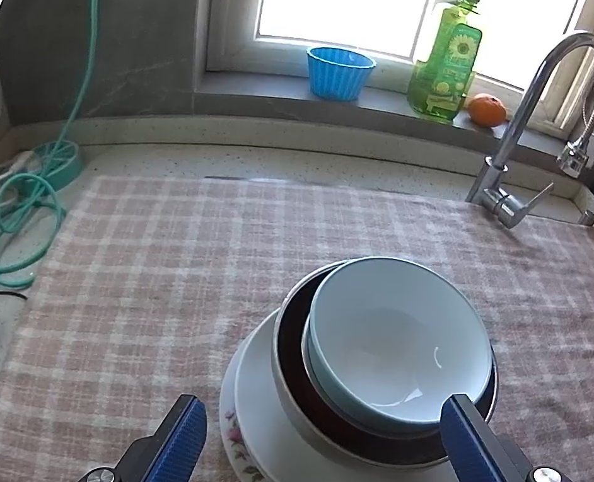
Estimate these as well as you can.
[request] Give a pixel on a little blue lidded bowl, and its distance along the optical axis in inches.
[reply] no little blue lidded bowl in this image
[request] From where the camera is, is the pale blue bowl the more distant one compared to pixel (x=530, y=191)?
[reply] no
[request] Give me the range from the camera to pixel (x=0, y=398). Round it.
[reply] 10 inches
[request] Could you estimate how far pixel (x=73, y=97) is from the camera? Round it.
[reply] 21 inches
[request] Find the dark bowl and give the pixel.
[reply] (x=292, y=344)
